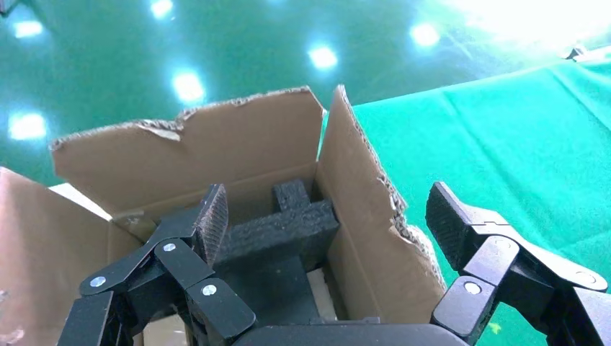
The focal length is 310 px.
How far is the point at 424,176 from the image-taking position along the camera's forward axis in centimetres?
48.0

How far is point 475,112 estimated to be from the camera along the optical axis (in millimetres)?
537

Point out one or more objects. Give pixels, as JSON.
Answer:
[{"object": "foam", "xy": [277, 231]}]

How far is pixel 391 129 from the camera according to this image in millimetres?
512

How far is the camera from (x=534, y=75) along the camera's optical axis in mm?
587

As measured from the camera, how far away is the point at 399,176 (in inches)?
18.79

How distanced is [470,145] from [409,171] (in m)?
0.12

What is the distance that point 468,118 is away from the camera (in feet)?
1.74

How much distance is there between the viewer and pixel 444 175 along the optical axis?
1.589 ft

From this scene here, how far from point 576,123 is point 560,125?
0.03m

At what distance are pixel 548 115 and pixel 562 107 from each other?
0.118 ft

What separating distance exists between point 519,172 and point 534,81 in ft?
0.68

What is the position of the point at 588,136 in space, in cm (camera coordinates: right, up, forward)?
(48.2, 6.9, 53.1)

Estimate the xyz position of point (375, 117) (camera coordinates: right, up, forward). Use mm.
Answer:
(114, 99, 521)

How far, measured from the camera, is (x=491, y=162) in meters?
0.50
